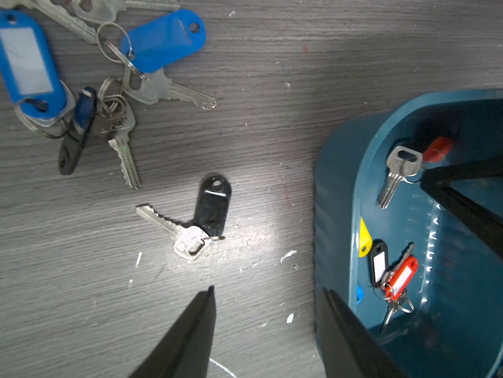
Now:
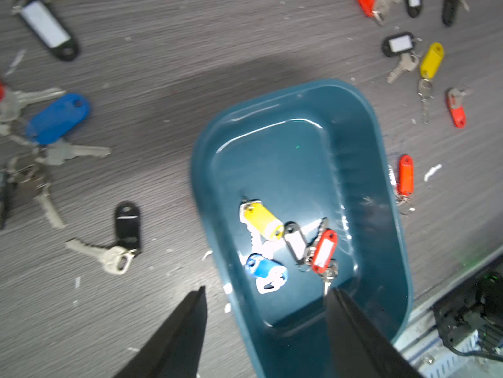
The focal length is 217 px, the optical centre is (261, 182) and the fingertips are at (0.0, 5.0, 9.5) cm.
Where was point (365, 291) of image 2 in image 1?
[430, 329]
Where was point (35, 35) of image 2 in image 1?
out of view
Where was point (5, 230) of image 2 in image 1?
[65, 174]
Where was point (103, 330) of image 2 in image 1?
[155, 319]
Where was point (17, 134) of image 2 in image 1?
[107, 47]
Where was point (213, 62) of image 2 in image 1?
[359, 25]
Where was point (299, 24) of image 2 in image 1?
[459, 9]
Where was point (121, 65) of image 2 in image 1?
out of view
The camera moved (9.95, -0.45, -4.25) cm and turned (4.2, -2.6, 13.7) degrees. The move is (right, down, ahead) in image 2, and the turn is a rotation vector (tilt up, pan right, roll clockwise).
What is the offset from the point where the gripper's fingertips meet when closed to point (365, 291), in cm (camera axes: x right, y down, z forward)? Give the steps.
Same point in image 1: (430, 329)
Lens distortion: small
Without the rotation = (430, 329) rotated by (-4.2, 2.6, -13.7) degrees = (491, 310)
Parallax in x = 491 - 365 = 126 px
Pixels from centre = 491 - 261 = 230 px
Depth = (focal length * move right - pixels from centre * move ahead) / parallax = (217 * 9.95 - 230 * (-4.25)) / 126 = (2159.15 - (-977.5)) / 126 = 3136.65 / 126 = 24.9 cm
Right of the camera ≈ 12.0 cm
Down from the camera ≈ 11.8 cm
From the fingertips = (right, down, depth) - fingertips = (12.0, 11.8, 24.9) - (0.0, 5.0, 9.5) = (12.0, 6.8, 15.4) cm
Between the fingers? no
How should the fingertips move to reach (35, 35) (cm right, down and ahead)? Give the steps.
Same point in image 1: out of view, so can't triangulate
Depth ≈ 17.1 cm
Right of the camera ≈ -17.9 cm
Down from the camera ≈ -10.8 cm
From the fingertips = (right, down, depth) - fingertips = (-17.9, -10.8, 17.1) - (0.0, 5.0, 9.5) = (-17.9, -15.8, 7.6) cm
Between the fingers? no
